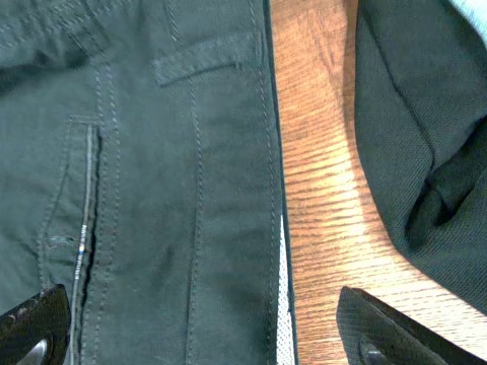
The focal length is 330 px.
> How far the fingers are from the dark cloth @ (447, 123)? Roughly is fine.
10 cm
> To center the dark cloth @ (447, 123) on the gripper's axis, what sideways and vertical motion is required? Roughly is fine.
right: 8 cm, up: 4 cm
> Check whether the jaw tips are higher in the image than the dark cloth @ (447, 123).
no
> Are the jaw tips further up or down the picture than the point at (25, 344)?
up
